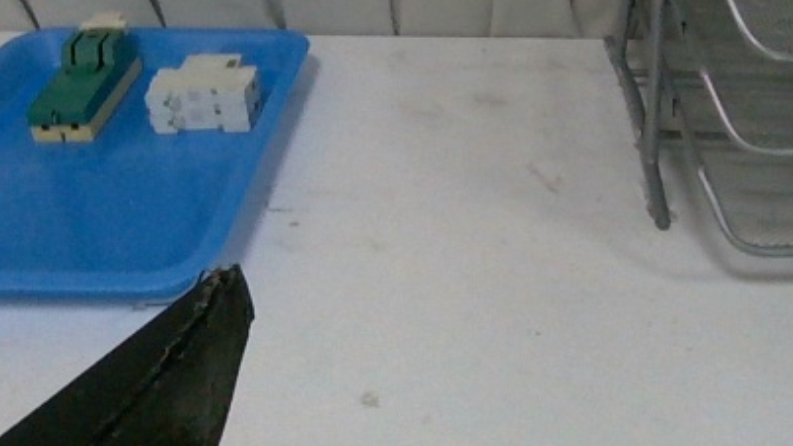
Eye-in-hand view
Judging by the image, how wide do you think the white terminal block is?
About 8.6 cm.
I'd like the distance from the camera to the green-and-beige component.
About 64.2 cm.
What's the depth to the white terminal block?
About 61.1 cm.
